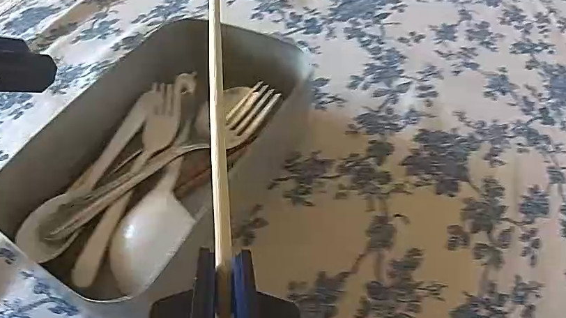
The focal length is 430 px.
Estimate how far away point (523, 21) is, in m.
0.391
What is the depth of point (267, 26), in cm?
39.9
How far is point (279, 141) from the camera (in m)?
0.256
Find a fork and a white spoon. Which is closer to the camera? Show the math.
Fork: at (251, 114), depth ~ 29.1 cm
White spoon: at (150, 225), depth ~ 23.0 cm
Compare the depths: 23.0 < 29.1
Closer: white spoon
